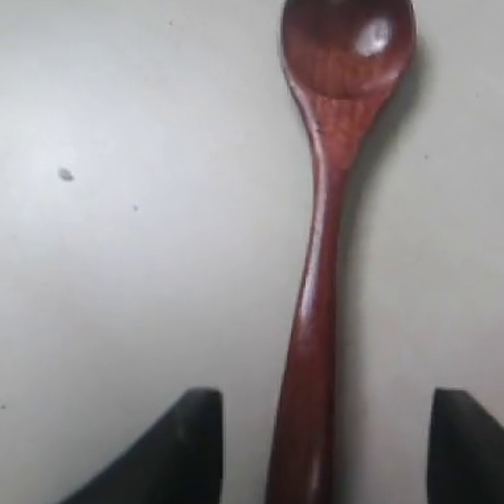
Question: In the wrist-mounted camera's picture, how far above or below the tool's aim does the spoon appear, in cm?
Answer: 7.1 centimeters up

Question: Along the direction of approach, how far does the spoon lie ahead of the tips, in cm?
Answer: About 9.8 centimeters

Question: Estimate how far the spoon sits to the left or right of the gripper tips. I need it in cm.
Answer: 0.6 centimeters to the right

